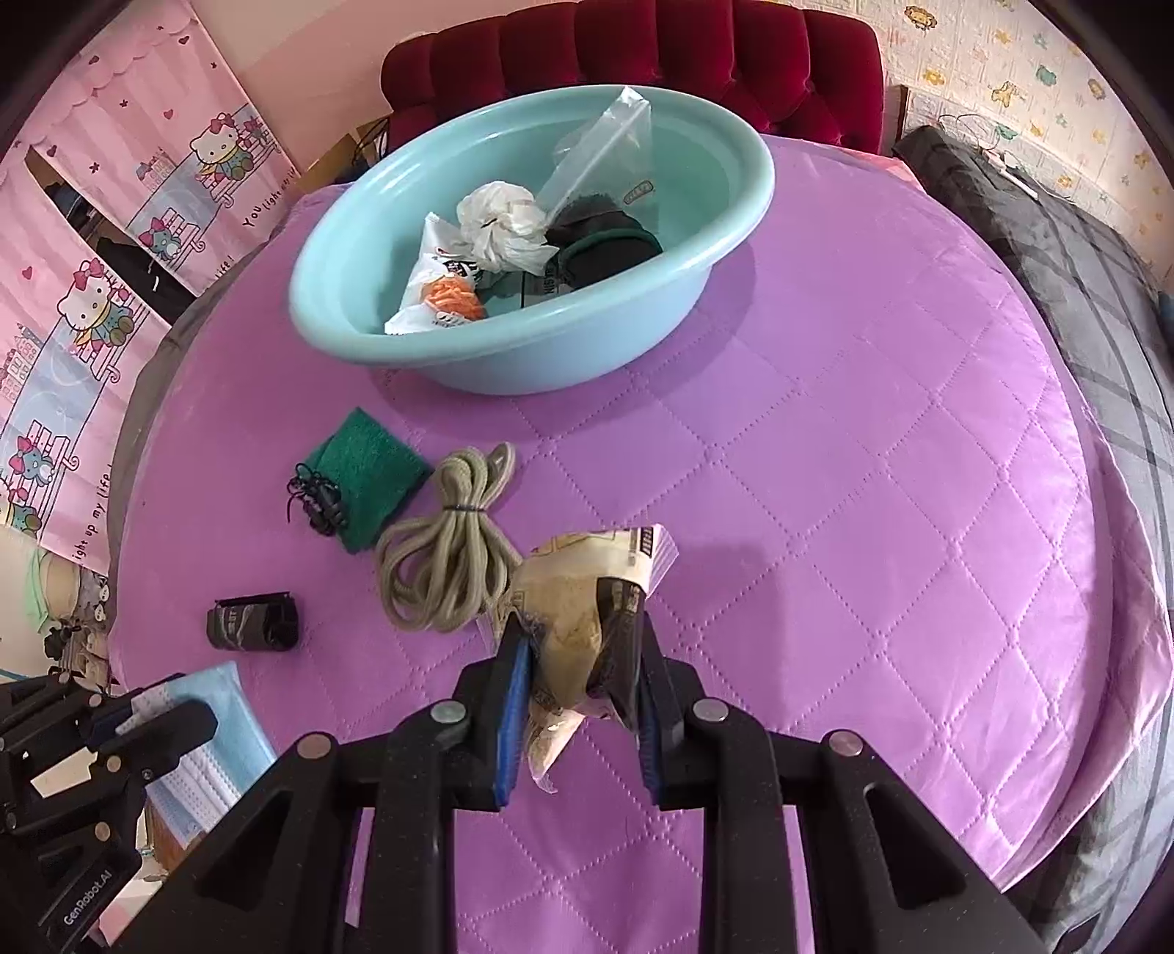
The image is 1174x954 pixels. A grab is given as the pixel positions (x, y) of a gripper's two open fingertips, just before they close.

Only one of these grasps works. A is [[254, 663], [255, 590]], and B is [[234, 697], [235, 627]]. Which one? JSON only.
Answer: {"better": "A", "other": "finger_hits_object"}

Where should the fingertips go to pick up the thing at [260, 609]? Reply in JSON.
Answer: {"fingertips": [[256, 583], [256, 669]]}

